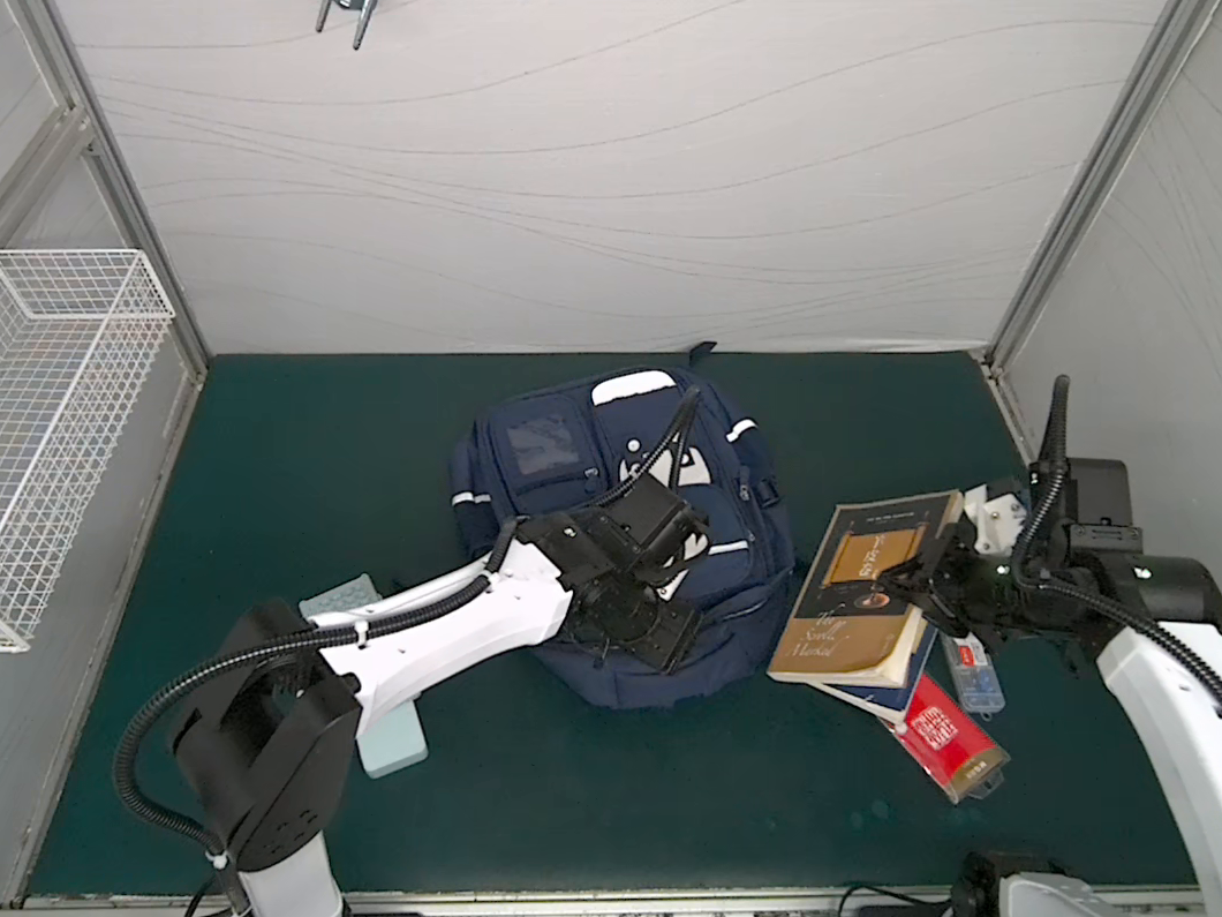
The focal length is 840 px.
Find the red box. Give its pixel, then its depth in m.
(959, 754), 0.861 m
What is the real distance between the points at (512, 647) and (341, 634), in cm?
13.5
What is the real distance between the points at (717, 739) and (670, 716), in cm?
5.4
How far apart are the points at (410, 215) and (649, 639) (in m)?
0.634
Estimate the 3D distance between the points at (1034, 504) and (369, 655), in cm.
49.7
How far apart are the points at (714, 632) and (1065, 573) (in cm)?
40.0
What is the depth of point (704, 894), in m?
0.800
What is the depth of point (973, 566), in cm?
68.4
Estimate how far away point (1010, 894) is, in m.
0.645
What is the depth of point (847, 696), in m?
0.903
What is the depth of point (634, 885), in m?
0.792
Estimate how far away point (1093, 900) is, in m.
0.602
